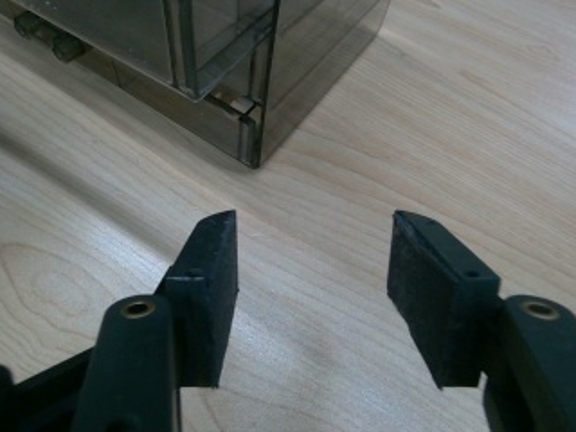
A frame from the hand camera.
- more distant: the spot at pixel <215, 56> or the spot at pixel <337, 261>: The spot at pixel <337, 261>
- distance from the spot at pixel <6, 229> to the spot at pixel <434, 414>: 7.1 inches
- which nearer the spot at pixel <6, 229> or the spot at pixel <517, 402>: The spot at pixel <517, 402>
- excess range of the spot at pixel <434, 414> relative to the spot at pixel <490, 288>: 2.8 inches
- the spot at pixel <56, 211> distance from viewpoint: 6.3 inches
